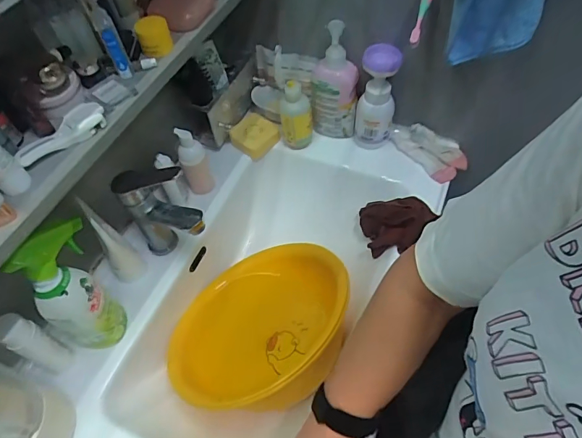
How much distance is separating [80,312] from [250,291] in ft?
1.02

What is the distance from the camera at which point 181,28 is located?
0.56 meters

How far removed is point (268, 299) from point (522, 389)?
0.56m

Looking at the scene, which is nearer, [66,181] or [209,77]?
[66,181]

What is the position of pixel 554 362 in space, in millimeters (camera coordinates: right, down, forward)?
(149, 81, 235)

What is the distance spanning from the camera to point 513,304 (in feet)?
0.88

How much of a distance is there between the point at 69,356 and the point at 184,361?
16.8 cm

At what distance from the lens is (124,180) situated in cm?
58.4

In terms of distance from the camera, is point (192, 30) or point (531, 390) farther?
point (192, 30)

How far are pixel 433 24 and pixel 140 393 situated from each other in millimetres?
731

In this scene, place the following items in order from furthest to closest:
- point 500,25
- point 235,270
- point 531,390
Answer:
point 235,270, point 500,25, point 531,390

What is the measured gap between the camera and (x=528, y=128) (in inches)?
27.62

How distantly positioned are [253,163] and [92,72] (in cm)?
41.8

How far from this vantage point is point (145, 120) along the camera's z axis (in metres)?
0.68

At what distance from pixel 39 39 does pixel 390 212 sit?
1.855 ft

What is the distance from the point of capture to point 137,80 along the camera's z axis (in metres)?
0.49

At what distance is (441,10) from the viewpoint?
2.096ft

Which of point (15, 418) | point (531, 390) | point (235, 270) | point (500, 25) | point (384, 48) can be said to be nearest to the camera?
point (531, 390)

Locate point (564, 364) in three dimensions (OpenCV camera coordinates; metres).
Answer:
(0.151, 0.080, 0.230)

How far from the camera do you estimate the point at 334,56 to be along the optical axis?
2.400 feet

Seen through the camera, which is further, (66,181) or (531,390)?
(66,181)

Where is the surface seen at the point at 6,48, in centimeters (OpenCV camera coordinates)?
(-28.9, -17.3, 42.2)

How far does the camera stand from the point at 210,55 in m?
0.75
